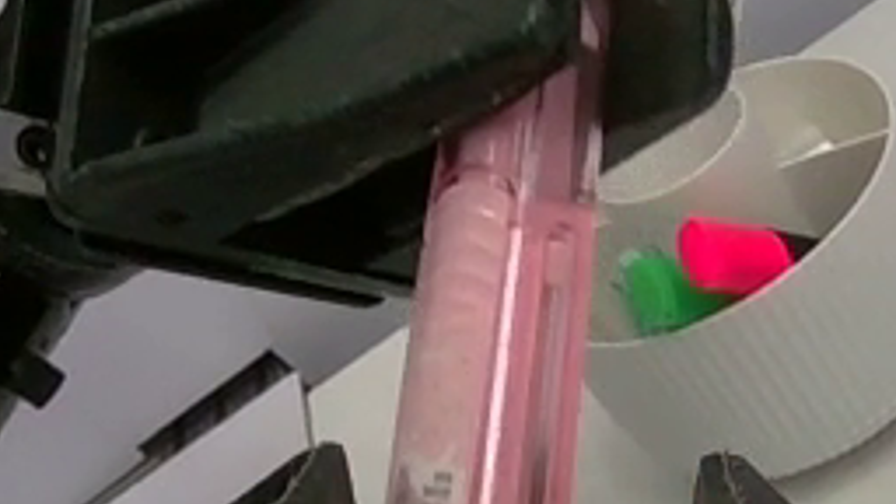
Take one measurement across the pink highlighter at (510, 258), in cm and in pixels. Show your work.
True size: about 1.8 cm
Edge pixels: (425, 248), (588, 268)
Size in the image = sqrt((588 - 425)^2 + (268 - 248)^2) = 164 px
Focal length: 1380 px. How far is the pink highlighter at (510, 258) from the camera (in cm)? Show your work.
Depth = focal length * true size / size in the image = 1380 * 1.8 / 164 = 15.1 cm
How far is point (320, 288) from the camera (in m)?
0.213
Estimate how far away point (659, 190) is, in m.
0.448
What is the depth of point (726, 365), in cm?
43.9
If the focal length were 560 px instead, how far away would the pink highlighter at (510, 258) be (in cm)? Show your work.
Depth = focal length * true size / size in the image = 560 * 1.8 / 164 = 6.1 cm
